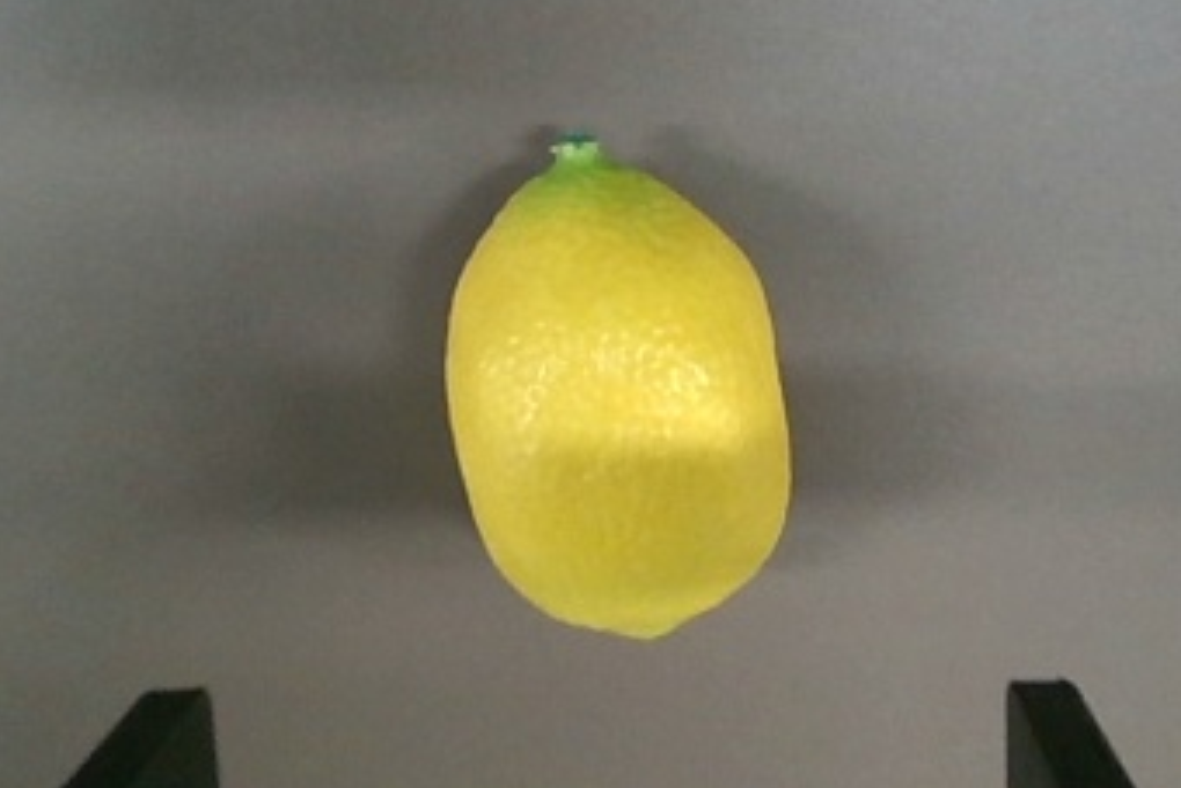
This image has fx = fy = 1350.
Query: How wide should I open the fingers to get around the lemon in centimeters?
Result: About 5.7 centimetres.
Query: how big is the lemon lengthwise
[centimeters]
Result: About 9.1 centimetres.
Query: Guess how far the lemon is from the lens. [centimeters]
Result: About 22.0 centimetres.
